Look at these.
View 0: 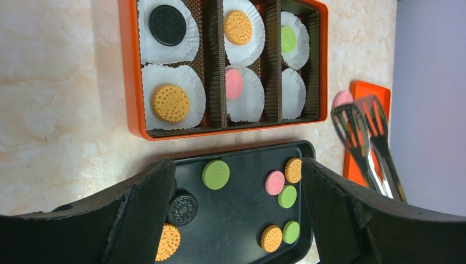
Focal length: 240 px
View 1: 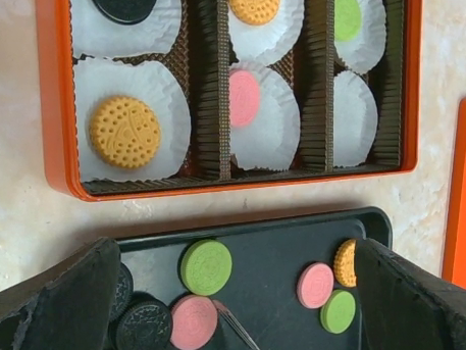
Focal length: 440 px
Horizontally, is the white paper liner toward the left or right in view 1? left
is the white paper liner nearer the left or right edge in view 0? left
